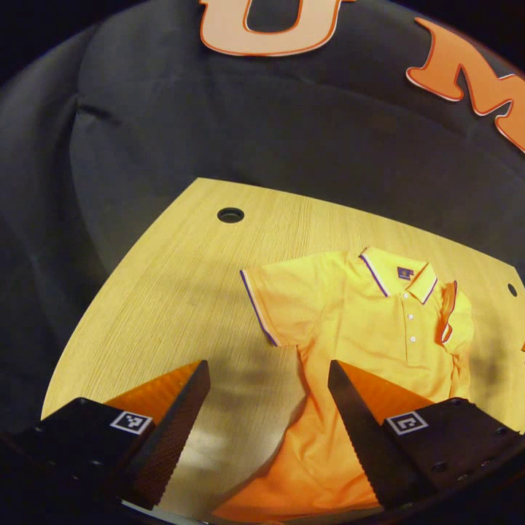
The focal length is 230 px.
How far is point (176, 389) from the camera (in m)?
0.10
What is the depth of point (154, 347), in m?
0.26
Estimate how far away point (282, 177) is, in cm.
47.5
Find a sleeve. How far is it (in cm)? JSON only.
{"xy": [285, 285], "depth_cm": 34.3}
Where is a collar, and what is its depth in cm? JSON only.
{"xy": [402, 274], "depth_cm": 37.3}
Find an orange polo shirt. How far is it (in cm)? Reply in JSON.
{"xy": [363, 308], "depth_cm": 31.7}
